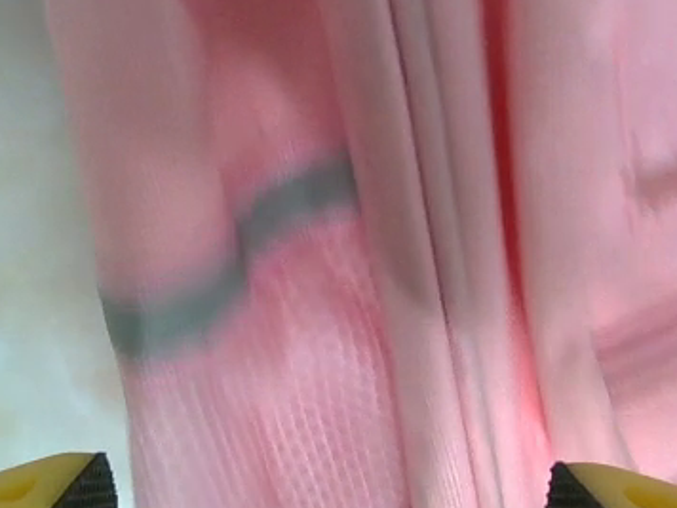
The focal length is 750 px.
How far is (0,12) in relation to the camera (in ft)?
0.491

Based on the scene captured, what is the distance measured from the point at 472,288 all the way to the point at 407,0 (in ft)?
0.168

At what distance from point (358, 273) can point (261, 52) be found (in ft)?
0.143

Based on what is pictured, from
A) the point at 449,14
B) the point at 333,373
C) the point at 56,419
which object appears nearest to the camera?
the point at 449,14

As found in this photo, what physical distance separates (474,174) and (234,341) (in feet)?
0.168

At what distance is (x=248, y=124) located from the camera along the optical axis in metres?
0.134

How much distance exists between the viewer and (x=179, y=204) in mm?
125

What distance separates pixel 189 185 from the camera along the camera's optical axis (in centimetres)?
12.6

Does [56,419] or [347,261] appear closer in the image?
[347,261]

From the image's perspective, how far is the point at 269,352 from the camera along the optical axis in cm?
13.7

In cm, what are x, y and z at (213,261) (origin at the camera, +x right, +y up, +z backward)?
(-2.1, -0.1, -12.9)

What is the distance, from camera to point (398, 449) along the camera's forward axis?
0.479ft

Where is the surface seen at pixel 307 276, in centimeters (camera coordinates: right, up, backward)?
(-0.6, -0.4, -13.9)

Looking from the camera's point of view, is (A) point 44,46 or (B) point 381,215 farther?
(A) point 44,46

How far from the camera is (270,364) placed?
0.138m

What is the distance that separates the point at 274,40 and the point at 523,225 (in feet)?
0.188

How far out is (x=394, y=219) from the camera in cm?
12.9

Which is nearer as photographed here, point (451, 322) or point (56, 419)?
point (451, 322)

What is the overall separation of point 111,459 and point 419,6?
13.3 cm

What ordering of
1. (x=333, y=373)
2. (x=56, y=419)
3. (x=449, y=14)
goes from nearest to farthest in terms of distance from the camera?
(x=449, y=14), (x=333, y=373), (x=56, y=419)

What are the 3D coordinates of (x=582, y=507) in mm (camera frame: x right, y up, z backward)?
(27, -28, -83)

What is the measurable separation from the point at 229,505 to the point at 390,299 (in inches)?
1.85

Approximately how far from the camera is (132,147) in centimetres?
12.3
